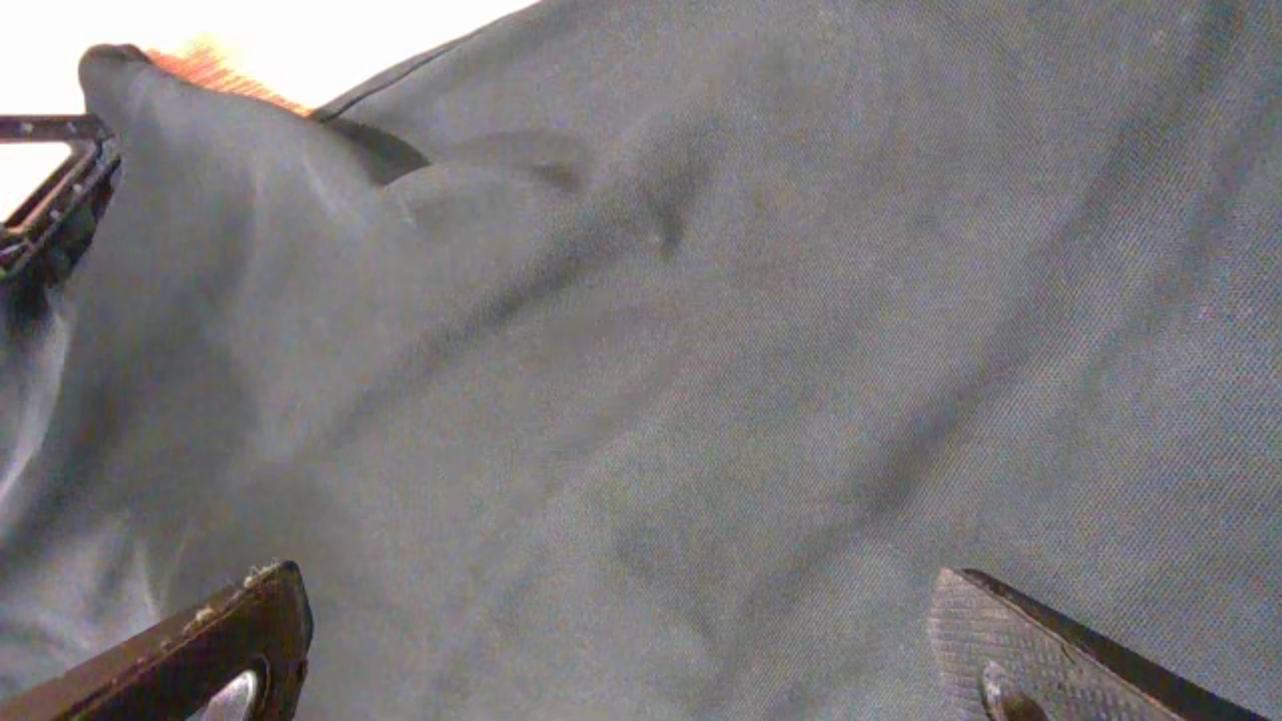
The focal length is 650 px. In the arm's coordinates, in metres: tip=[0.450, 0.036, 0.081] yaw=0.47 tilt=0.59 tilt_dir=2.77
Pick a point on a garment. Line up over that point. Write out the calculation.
Garment: pixel (724, 311)
Spot straight below the gripper: (770, 487)
Error right in the picture: about -0.013 m
Error up in the picture: about 0.048 m
Picture right, in the arm's axes = (cos(yaw), sin(yaw)) = (cos(0.47), sin(0.47)) = (0.892, 0.453)
Picture up, in the arm's axes = (-sin(yaw), cos(yaw)) = (-0.453, 0.892)
Move = error right * picture right + error up * picture up = -0.013 * (0.892, 0.453) + 0.048 * (-0.453, 0.892) = (-0.033, 0.037) m
Goal = tip + move = (0.450, 0.036) + (-0.033, 0.037) = (0.417, 0.073) m
Length of the move = sqrt((-0.033)^2 + 0.037^2) = 0.050 m
Lined up to begin with (within 0.02 m)? 0.050 >= 0.02, so no
